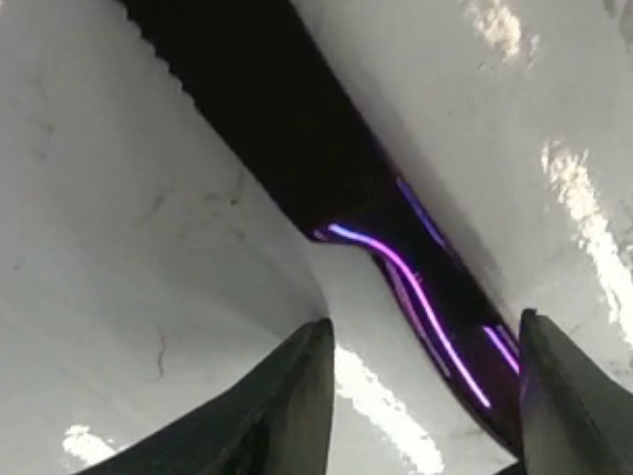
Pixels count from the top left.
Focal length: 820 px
### More than 53 millimetres between the camera and pixel [67, 7]?
Yes.

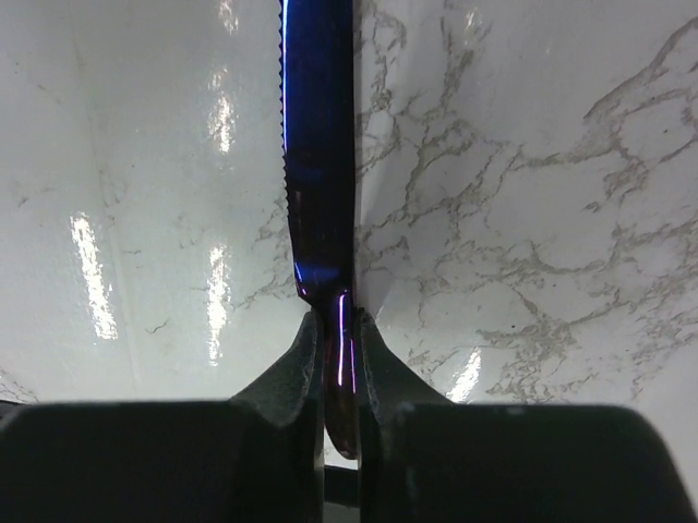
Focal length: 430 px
### More than 50 millimetres between the camera and pixel [491, 55]?
Yes.

